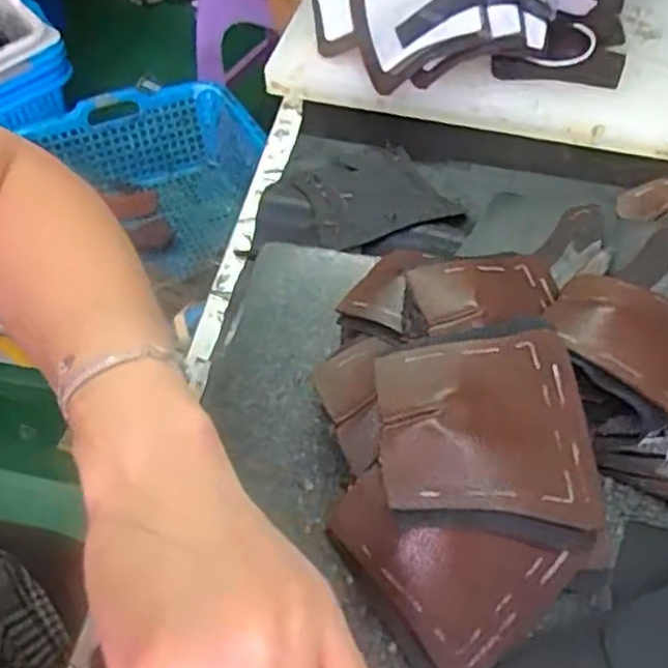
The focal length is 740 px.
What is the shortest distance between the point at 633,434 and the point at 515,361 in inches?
2.58

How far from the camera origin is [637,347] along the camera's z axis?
315mm

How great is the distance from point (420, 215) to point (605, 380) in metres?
0.160

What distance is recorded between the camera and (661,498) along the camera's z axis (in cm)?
30.8

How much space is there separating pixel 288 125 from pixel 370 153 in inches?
2.57

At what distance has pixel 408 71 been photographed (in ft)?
1.496

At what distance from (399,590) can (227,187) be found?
42.11 inches

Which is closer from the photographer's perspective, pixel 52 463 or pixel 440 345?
pixel 440 345

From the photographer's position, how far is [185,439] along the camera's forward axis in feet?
0.874

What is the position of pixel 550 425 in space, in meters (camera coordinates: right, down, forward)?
(0.083, 0.035, 0.285)

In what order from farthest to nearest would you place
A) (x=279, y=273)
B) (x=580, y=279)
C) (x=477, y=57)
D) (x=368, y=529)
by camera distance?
(x=477, y=57) > (x=279, y=273) > (x=580, y=279) > (x=368, y=529)

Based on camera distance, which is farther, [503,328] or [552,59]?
[552,59]

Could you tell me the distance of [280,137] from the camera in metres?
0.494

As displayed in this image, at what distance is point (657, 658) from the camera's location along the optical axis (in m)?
0.259

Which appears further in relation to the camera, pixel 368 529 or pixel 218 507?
pixel 368 529

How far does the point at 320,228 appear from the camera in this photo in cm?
42.0

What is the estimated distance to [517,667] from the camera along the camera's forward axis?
0.889 feet

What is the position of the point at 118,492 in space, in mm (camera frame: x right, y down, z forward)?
(-72, 53, 252)

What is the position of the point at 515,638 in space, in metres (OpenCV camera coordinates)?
(0.067, 0.111, 0.276)

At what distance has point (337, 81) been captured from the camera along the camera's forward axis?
47.3cm

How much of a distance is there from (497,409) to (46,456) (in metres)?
1.150

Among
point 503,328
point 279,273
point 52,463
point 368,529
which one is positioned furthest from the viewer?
point 52,463

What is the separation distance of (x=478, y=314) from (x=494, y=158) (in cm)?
19.5
